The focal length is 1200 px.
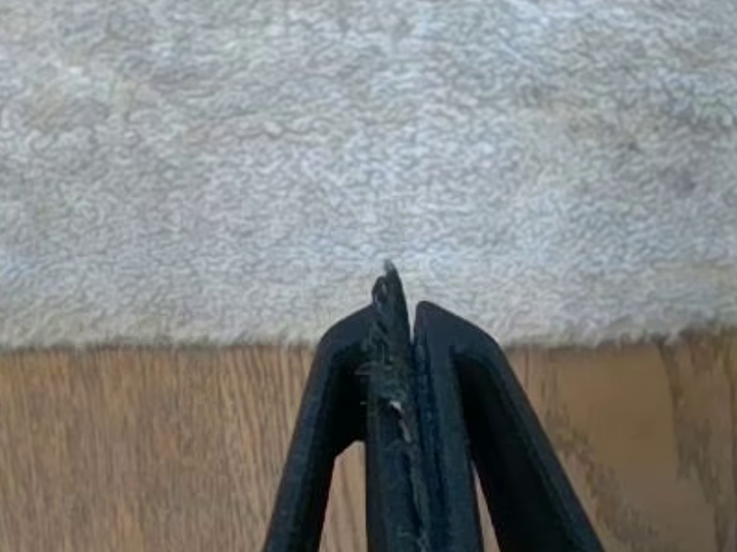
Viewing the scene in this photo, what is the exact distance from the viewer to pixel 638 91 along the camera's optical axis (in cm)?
44.5

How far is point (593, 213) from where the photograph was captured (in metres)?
0.45

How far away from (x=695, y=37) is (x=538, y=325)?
0.382 feet

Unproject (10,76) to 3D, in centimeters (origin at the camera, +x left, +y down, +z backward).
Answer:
(13.5, -7.4, -45.3)

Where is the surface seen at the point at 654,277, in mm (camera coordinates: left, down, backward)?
(-107, 2, -461)

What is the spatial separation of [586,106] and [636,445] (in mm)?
153

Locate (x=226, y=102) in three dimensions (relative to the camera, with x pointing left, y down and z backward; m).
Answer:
(0.054, -0.064, -0.455)

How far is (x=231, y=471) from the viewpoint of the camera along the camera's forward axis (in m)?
0.51

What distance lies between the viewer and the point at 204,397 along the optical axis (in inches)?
19.79

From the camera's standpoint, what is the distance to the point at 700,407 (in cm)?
50.7

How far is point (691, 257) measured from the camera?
46.2 cm

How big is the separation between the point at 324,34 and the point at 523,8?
0.235ft

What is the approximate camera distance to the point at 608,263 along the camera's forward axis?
458mm

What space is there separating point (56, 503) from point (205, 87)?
0.646 ft

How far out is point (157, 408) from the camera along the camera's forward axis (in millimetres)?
503

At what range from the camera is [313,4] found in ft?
1.46

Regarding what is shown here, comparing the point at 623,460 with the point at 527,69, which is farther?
the point at 623,460

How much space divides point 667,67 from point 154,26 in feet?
0.61

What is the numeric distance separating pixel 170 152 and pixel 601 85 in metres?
0.16
